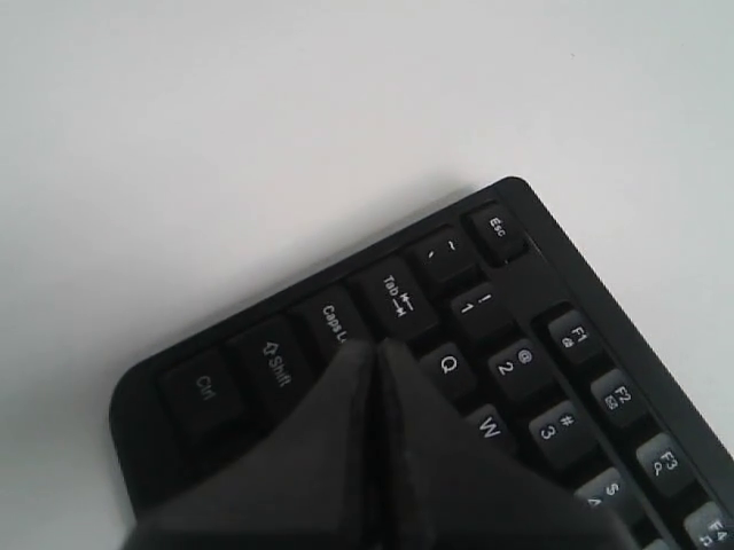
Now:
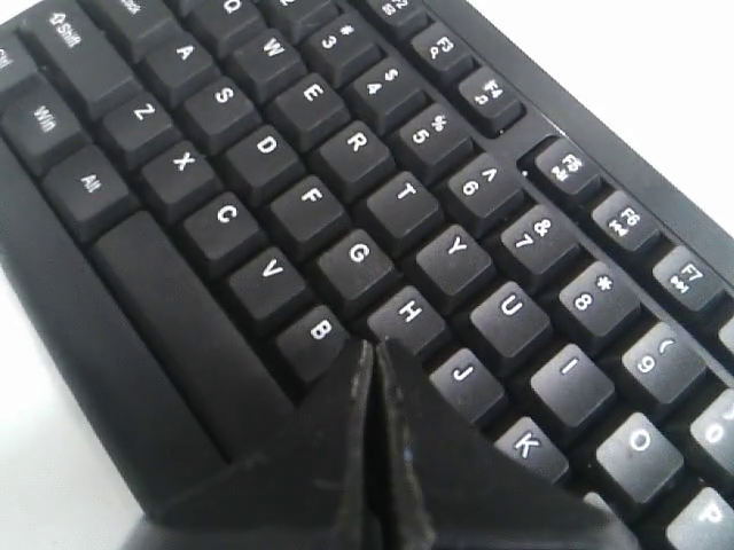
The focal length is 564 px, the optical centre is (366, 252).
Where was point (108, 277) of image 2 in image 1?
out of view
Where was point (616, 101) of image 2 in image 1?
out of view
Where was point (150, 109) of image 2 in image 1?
hidden
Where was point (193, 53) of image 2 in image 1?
hidden
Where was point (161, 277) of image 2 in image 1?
out of view
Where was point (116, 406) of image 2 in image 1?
out of view
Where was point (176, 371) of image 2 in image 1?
out of view
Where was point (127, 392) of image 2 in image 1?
out of view
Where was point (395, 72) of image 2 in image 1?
[616, 484]
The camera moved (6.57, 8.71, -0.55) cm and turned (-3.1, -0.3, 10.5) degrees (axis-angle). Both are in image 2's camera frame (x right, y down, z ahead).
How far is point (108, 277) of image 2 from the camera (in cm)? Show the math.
Same point in image 1: out of view, so can't triangulate
Depth ≈ 13.7 cm
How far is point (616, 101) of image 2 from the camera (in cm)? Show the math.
Same point in image 1: out of view, so can't triangulate
Depth ≈ 17.4 cm
